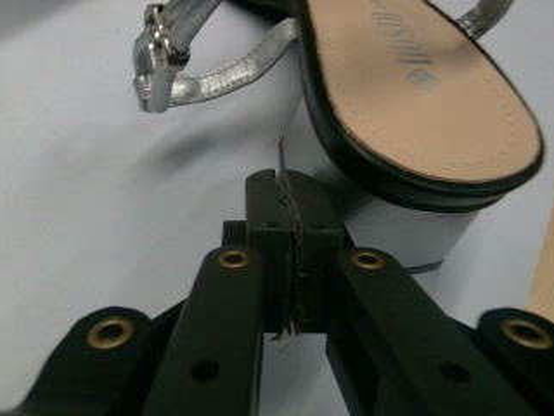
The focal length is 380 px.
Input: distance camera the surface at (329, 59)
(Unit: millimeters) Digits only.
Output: 92
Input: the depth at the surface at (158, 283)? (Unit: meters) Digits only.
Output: 0.110
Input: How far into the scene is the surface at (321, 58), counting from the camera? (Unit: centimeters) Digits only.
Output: 9.2
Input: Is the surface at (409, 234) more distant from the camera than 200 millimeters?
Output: No.
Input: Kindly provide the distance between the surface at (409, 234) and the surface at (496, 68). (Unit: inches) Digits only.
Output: 1.9
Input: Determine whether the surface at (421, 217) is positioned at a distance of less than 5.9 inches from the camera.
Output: Yes.
